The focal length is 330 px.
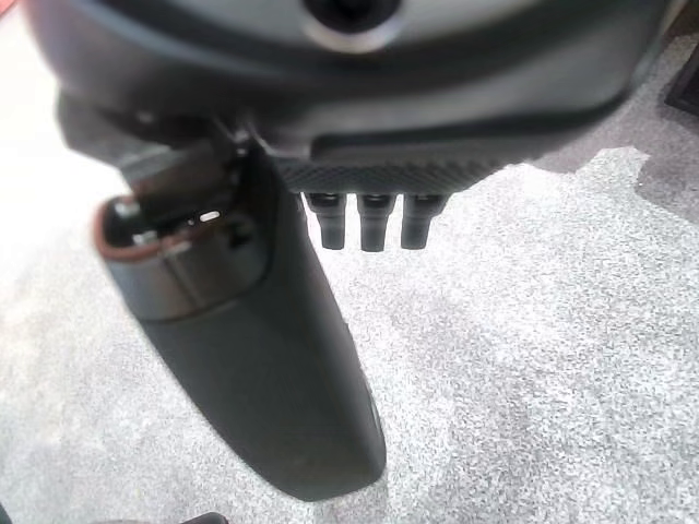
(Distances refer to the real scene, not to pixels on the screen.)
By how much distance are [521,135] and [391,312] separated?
0.43m

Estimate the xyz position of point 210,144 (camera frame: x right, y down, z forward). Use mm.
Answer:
(-23, -22, 57)

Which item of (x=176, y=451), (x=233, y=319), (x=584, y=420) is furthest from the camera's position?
(x=176, y=451)

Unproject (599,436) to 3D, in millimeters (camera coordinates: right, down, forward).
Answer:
(280, 182, 362)

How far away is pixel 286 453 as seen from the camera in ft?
0.27

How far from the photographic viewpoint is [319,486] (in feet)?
0.30

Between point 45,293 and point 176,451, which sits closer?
point 176,451

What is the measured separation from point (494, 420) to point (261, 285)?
428 millimetres

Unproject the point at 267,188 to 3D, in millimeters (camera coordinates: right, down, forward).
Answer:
(-14, -15, 60)

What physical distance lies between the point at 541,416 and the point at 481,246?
0.23 m

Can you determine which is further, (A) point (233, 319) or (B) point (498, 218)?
(B) point (498, 218)

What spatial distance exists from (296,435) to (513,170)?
0.55 meters

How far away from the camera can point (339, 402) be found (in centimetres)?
8.0

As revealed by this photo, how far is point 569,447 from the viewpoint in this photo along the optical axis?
367mm

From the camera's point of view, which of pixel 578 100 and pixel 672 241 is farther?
pixel 672 241

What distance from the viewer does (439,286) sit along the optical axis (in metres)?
0.48

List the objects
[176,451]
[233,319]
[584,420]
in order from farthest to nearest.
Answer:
1. [176,451]
2. [584,420]
3. [233,319]

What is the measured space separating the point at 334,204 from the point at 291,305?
13.4cm

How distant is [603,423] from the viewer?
0.36 m

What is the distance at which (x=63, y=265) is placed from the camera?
769 mm

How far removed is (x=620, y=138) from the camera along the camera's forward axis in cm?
48.5

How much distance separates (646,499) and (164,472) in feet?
2.04

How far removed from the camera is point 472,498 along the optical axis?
379 mm
